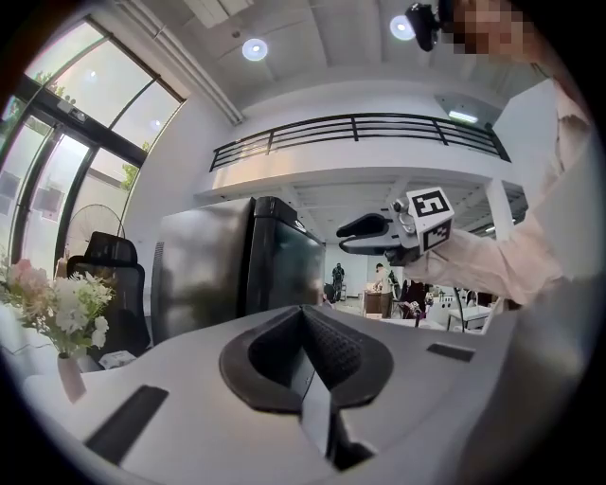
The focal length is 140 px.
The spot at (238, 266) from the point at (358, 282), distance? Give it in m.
5.74 m
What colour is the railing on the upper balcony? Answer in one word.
Black
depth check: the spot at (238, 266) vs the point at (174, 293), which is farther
the point at (174, 293)
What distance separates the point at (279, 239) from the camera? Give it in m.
0.20 m
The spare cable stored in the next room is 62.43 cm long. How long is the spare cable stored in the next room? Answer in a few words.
62.43 cm
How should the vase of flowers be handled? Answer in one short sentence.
Hold the vase gently and keep it upright so the flowers aren't crushed.
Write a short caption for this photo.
Gripper view of a bright, high-ceilinged room
